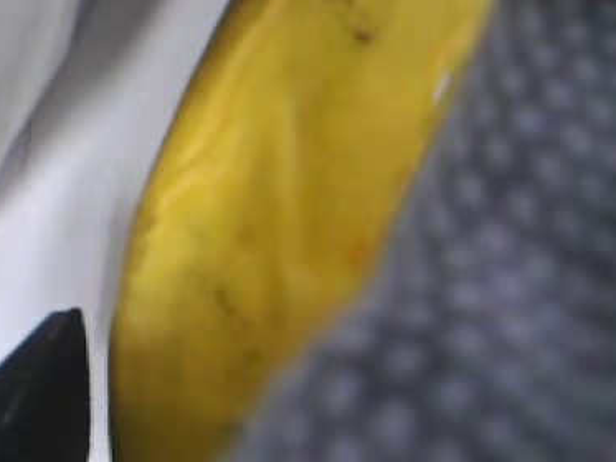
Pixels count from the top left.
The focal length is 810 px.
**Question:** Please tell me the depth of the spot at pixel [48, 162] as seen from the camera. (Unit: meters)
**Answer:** 0.144

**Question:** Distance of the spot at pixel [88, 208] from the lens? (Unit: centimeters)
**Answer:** 14.4

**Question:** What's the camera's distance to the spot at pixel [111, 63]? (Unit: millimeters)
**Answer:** 142

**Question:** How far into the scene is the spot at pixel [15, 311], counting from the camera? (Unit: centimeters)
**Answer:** 14.7

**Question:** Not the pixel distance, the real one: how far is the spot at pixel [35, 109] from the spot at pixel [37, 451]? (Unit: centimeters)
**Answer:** 7.3

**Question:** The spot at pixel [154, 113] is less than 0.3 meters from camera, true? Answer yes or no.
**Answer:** yes

